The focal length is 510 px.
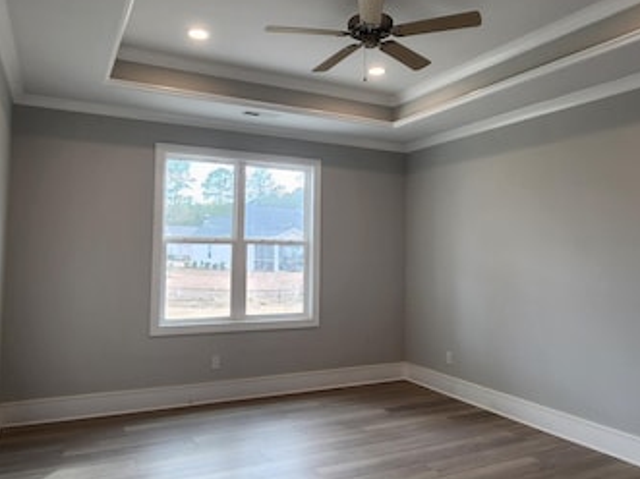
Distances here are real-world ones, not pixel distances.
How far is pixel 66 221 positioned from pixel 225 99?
5.33 ft

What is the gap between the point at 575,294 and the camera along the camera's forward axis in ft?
12.8

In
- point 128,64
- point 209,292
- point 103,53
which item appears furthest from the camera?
point 209,292

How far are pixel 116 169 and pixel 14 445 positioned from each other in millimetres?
2212

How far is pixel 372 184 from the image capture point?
5.53 meters

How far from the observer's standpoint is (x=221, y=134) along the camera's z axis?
15.6ft

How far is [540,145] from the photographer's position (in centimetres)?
418

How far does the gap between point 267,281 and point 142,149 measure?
5.62 ft

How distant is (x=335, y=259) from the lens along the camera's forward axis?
5.33 m

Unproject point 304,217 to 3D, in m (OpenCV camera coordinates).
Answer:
(-0.17, -0.23, 5.26)

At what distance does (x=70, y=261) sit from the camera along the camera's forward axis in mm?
4111

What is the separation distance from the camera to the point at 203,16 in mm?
3253

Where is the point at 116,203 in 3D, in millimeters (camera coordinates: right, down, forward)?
(-1736, -306, 4302)

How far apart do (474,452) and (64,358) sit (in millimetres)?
3207

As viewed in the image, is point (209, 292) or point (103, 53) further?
point (209, 292)

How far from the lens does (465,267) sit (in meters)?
4.92

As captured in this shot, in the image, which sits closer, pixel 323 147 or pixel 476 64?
pixel 476 64

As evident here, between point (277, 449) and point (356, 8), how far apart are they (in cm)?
299

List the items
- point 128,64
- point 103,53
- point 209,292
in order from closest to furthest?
point 103,53, point 128,64, point 209,292

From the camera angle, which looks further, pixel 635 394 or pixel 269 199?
pixel 269 199

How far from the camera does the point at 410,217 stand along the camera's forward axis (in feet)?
18.5

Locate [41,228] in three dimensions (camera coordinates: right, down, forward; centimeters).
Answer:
(-222, -9, 401)

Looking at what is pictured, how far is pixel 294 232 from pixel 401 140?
60.0 inches
